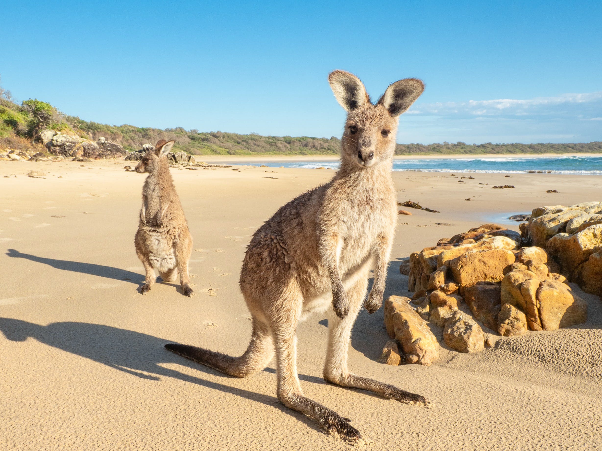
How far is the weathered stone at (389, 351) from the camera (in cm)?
319.3
